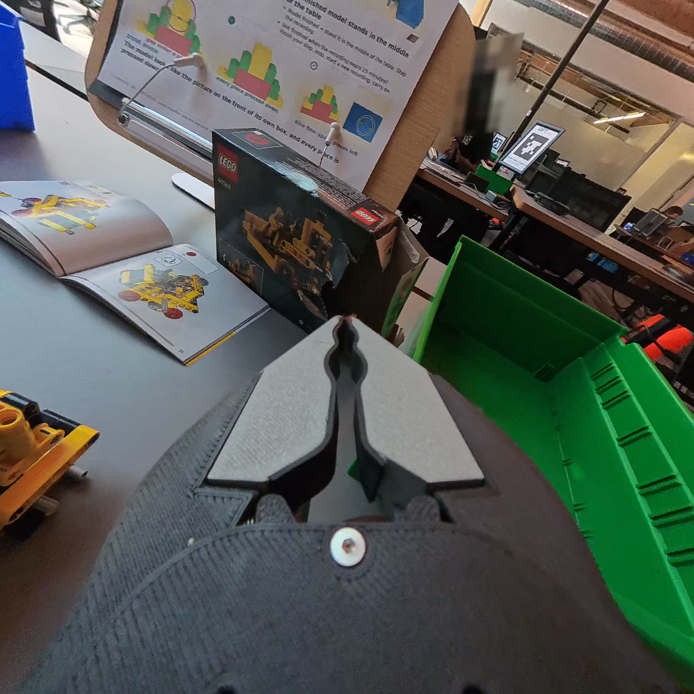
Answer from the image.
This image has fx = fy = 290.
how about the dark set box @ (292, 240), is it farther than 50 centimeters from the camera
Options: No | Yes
No
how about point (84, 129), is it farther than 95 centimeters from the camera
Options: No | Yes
No
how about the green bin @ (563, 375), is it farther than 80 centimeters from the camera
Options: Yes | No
No
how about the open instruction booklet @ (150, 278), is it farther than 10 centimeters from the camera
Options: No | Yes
Yes
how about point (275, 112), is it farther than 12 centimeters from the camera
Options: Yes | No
Yes
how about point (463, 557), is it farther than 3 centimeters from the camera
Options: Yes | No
Yes
